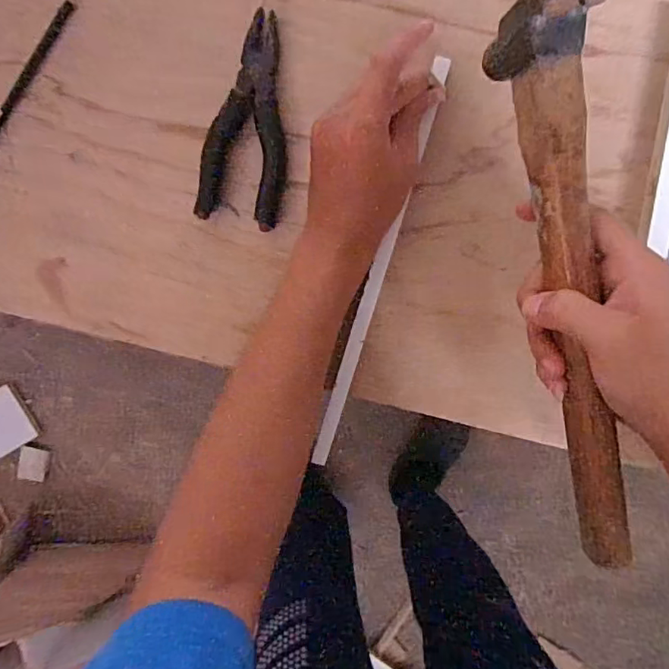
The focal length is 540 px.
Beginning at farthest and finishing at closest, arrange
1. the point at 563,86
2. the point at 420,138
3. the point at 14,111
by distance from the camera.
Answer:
the point at 14,111 → the point at 420,138 → the point at 563,86

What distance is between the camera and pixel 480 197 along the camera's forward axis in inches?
15.43

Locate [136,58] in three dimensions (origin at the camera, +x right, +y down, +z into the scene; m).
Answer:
(-0.145, -0.201, 0.394)

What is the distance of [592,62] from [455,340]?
217 millimetres

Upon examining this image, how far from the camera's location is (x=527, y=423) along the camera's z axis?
16.11 inches

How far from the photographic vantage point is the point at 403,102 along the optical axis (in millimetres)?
334

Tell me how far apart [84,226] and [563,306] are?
0.349m

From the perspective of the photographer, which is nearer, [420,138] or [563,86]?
[563,86]

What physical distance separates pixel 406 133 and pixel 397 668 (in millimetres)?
1226

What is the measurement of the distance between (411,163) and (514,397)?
19.1cm

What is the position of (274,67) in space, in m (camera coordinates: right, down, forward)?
(-0.042, -0.188, 0.381)

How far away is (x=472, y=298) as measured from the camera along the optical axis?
0.413 m

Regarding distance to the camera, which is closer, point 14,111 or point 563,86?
point 563,86

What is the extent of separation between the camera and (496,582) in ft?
2.863

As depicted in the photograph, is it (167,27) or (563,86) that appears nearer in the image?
(563,86)

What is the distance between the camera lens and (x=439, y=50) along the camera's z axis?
0.371m

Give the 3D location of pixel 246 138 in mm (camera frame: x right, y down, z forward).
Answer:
(-63, -141, 386)

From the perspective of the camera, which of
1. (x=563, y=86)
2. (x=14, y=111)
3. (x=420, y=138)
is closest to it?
(x=563, y=86)

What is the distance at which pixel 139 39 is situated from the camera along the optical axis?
0.389 meters

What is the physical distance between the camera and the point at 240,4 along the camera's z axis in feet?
1.236

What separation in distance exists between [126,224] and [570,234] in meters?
0.315

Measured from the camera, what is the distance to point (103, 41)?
39.2 centimetres

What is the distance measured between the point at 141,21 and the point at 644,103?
14.12 inches
